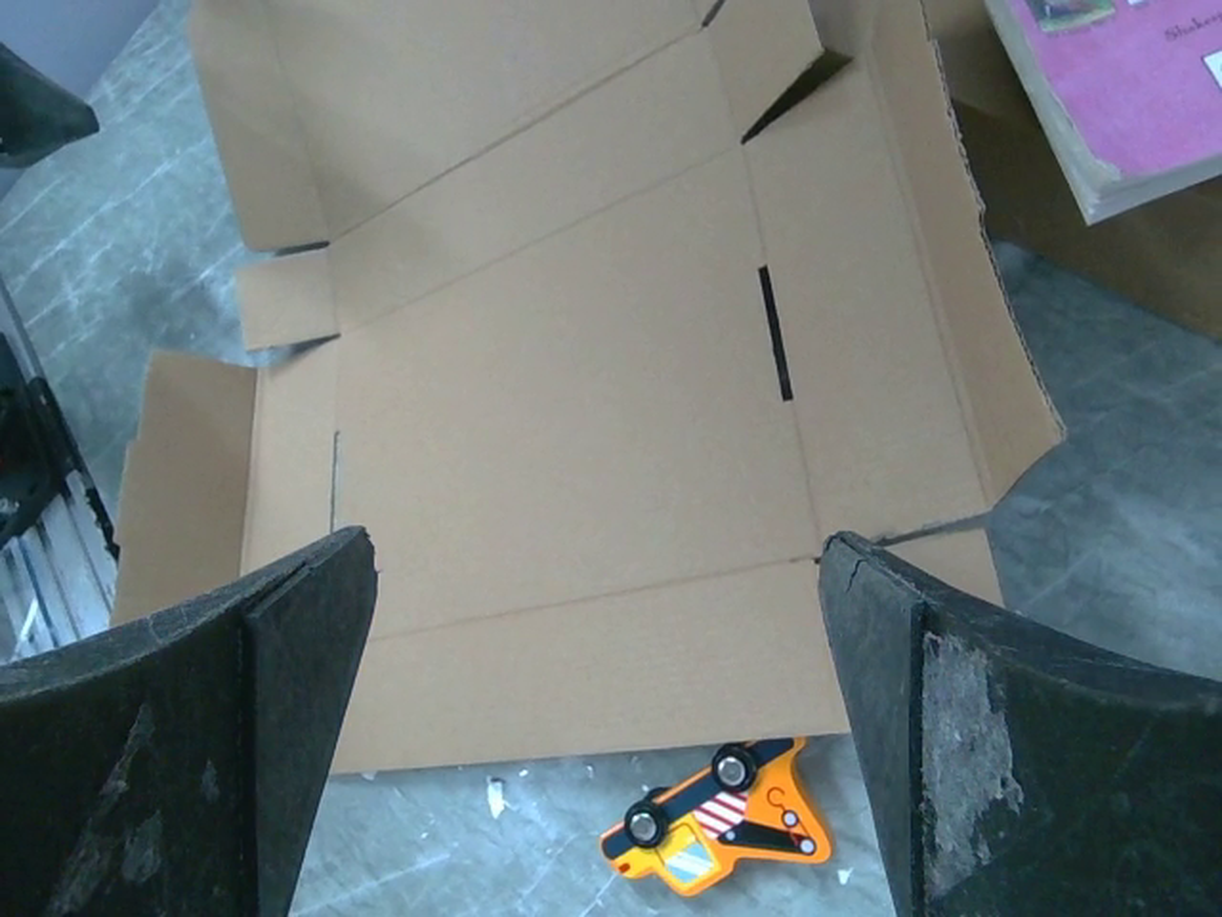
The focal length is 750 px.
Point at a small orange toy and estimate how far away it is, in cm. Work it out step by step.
Pixel: (745, 810)
Edge pixels: (601, 847), (807, 795)
Size in pixels = sqrt((807 - 601)**2 + (847 - 795)**2) = 212 px
Actual size ~ 7.9 cm
Depth = focal length * actual size / size in pixels = 750 * 7.9 / 212 = 27.9 cm
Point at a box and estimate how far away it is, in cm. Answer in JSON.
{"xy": [642, 352], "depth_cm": 32.5}
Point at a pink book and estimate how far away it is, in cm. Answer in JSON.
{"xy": [1121, 75], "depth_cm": 20.2}
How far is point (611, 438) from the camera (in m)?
0.322
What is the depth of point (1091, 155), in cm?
19.9
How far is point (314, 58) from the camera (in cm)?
43.9
